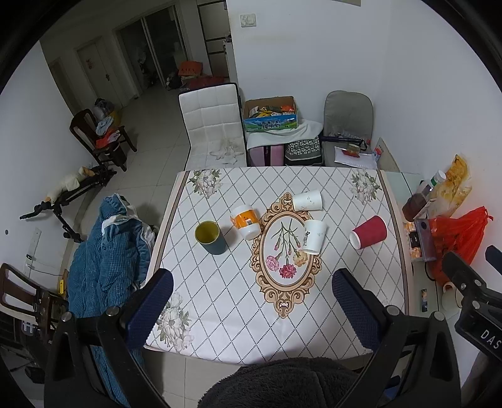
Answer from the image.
1. Before I do anything, I need to know how wide the orange-and-white cup near (244, 220) is. (Unit: centimeters)
around 6.8 cm
2. Whats the length of the white paper cup near (314, 227)
(Unit: centimeters)
around 9.9 cm
3. How long is the orange-and-white cup near (244, 220) at its longest point? (Unit: centimeters)
around 10.3 cm
4. What's the depth of the red paper cup near (372, 231) in this frame? (Unit: centimeters)
around 48.5 cm
